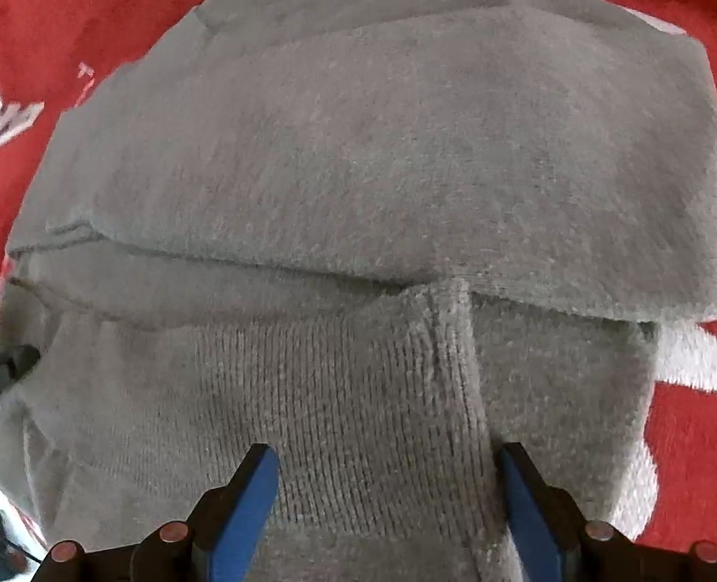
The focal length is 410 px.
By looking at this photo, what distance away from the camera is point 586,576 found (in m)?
0.05

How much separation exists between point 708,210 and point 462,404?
107 millimetres

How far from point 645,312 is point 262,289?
133 mm

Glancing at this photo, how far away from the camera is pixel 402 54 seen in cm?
16.0

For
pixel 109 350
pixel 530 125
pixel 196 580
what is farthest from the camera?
pixel 109 350

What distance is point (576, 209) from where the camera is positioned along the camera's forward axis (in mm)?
112

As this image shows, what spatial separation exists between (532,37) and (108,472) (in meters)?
0.28

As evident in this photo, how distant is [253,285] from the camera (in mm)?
153

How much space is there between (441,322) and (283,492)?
76mm

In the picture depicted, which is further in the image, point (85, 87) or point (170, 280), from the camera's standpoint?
point (85, 87)

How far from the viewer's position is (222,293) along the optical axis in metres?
0.16

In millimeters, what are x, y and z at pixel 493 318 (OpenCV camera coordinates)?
(42, 8, 120)

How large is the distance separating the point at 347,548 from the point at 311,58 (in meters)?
0.21

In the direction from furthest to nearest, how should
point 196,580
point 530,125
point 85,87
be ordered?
1. point 85,87
2. point 530,125
3. point 196,580

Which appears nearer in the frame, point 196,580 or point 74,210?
point 196,580

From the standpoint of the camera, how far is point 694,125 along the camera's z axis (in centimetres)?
10.4

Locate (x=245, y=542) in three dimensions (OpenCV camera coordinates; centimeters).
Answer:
(-2.9, 6.0, 8.0)

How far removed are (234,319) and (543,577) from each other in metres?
0.13

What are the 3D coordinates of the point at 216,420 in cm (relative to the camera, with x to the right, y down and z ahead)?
(-5.3, 4.6, 13.5)

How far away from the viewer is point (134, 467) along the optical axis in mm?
145

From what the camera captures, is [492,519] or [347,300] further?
[347,300]

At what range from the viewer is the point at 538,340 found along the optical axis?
11.4 centimetres

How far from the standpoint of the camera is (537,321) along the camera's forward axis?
0.378ft
